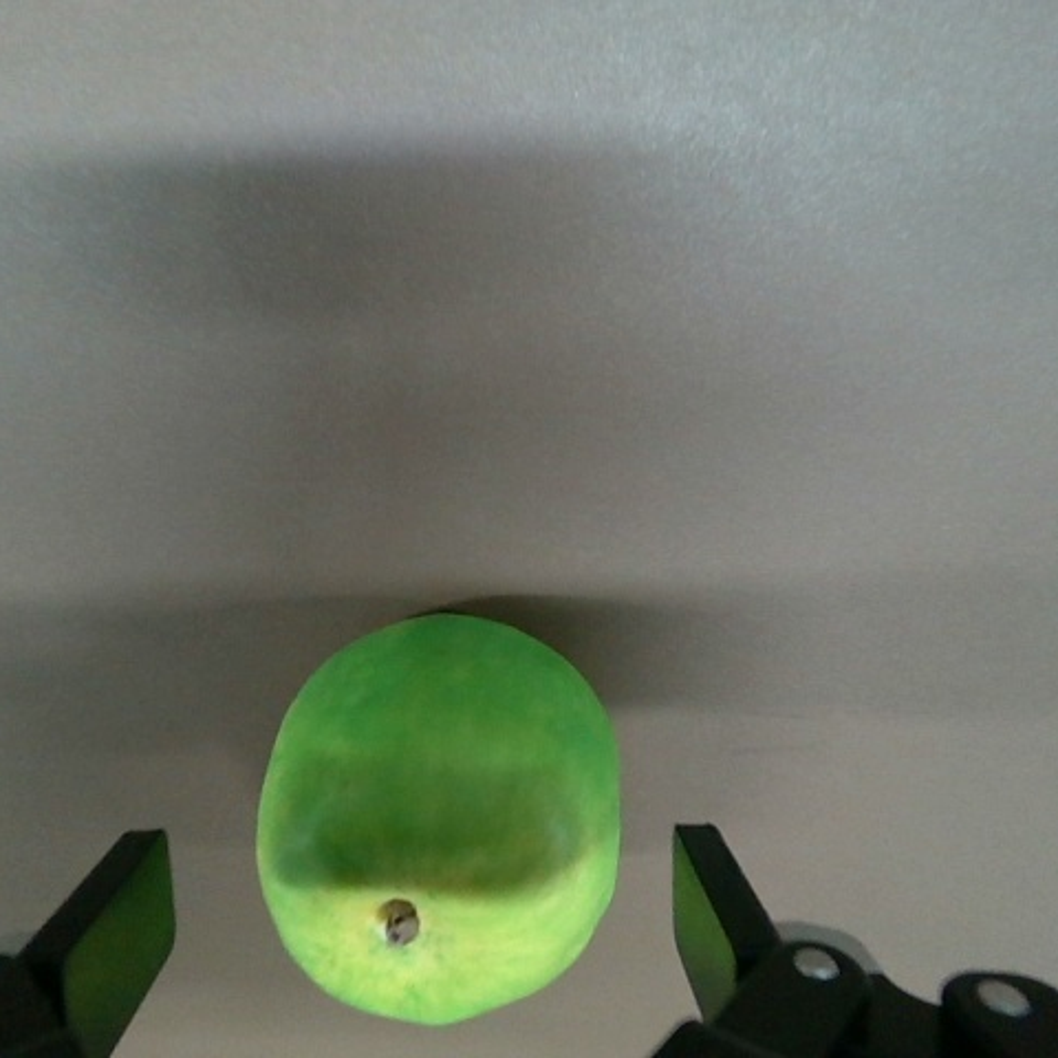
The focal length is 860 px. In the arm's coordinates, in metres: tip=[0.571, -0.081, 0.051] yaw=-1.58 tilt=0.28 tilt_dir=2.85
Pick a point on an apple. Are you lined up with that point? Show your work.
Apple: at (441, 812)
Spot straight below the gripper: (422, 842)
Offset right in the image ≈ 0.005 m
Offset up in the image ≈ 0.012 m
Image right, in the arm's axes = (cos(yaw), sin(yaw)) = (cos(-1.58), sin(-1.58)) = (-0.009, -1.000)
Image up, in the arm's axes = (-sin(yaw), cos(yaw)) = (1.000, -0.009)
Move = offset right × image right + offset up × image up = 0.005 × (-0.009, -1.000) + 0.012 × (1.000, -0.009) = (0.012, -0.005) m
Goal = tip + move = (0.571, -0.081) + (0.012, -0.005) = (0.583, -0.086) m
Distance to move = √(0.012² + (-0.005)²) = 0.013 m
Lined up (within 0.02 m)? 0.013 < 0.02, so yes
